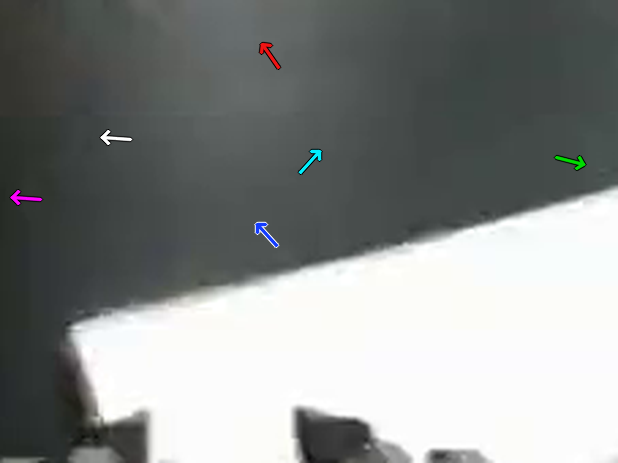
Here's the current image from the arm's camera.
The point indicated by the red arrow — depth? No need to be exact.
approximately 51 cm
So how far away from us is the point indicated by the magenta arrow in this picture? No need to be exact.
approximately 39 cm
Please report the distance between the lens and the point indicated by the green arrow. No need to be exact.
approximately 42 cm
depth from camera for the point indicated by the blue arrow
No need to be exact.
approximately 38 cm
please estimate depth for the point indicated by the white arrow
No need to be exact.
approximately 43 cm
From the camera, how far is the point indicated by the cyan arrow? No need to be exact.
approximately 42 cm
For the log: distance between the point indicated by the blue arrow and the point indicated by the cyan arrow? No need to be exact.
approximately 6 cm
